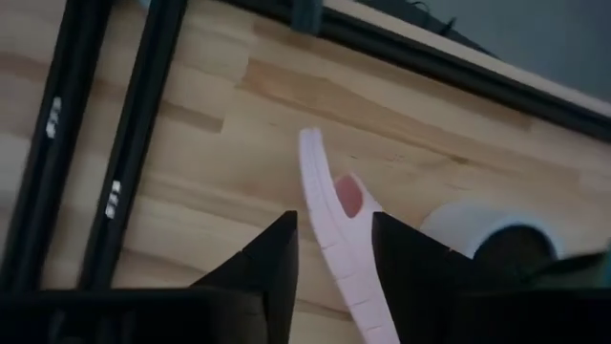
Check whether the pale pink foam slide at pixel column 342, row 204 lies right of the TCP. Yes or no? yes
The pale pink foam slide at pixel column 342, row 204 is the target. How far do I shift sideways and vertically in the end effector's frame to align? Move the gripper 0.5 inches right and 1.3 inches down.
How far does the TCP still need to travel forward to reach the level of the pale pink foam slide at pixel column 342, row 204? Looks like 3.5 inches.
